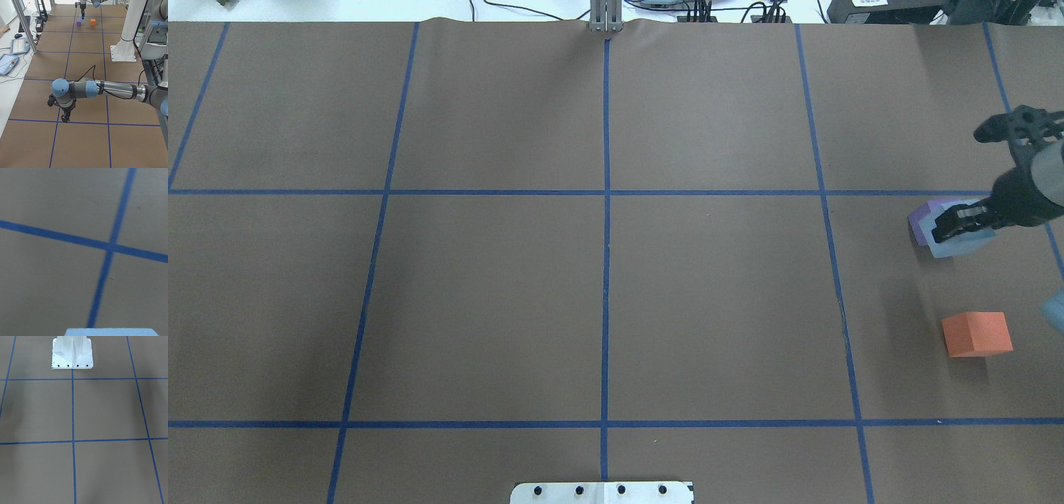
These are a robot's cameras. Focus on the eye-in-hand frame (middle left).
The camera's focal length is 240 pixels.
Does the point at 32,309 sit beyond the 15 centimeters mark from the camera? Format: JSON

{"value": true}

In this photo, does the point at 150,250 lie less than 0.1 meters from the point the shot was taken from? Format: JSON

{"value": false}

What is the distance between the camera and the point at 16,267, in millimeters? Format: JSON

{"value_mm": 296}

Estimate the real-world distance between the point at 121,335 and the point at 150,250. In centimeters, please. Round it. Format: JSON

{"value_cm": 18}

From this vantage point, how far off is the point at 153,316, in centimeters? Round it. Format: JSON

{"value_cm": 29}

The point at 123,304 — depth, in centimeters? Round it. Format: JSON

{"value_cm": 29}

